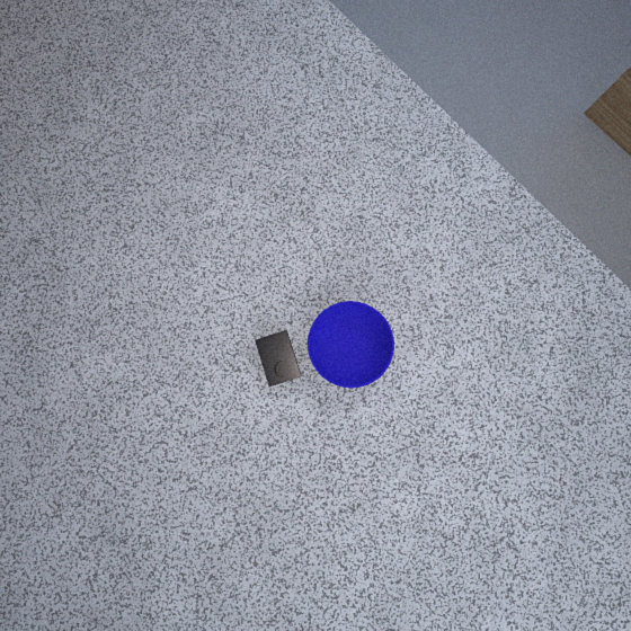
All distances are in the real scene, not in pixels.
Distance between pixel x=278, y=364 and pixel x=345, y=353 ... 0.089 metres
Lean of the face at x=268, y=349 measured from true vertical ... 90°
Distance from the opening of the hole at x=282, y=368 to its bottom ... 0.011 metres
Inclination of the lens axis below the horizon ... 81°
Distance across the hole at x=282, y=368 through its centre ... 0.022 metres
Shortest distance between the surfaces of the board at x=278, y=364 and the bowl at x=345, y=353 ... 0.022 metres
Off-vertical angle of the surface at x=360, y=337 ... 90°
